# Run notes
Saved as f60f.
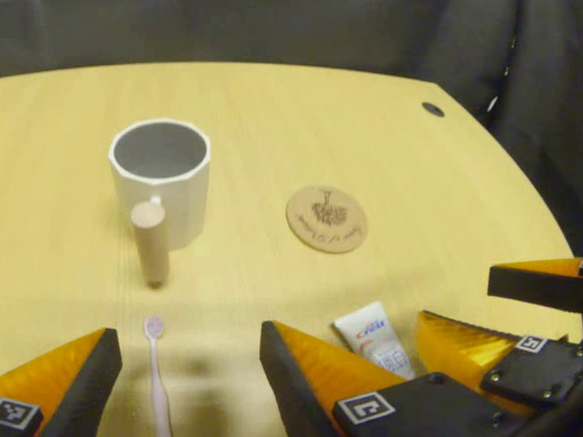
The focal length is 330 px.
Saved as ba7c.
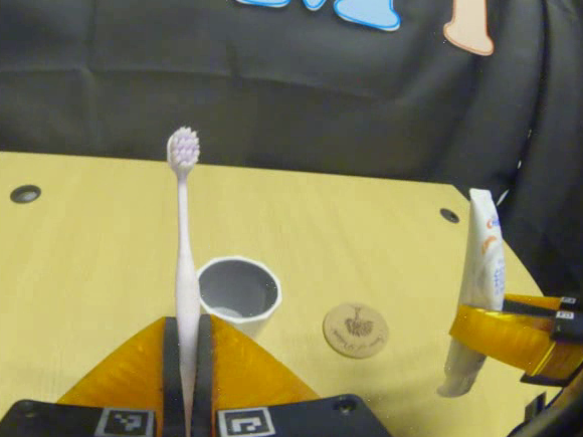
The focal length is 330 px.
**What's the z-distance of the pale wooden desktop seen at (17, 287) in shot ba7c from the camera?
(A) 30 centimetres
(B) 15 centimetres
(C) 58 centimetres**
(A) 30 centimetres

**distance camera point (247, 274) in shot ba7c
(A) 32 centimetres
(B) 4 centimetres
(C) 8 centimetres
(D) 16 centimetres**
(A) 32 centimetres

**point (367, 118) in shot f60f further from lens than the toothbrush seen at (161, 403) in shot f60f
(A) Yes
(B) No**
(A) Yes

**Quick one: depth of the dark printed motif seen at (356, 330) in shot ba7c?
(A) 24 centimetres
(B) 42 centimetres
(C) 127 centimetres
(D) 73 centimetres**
(B) 42 centimetres

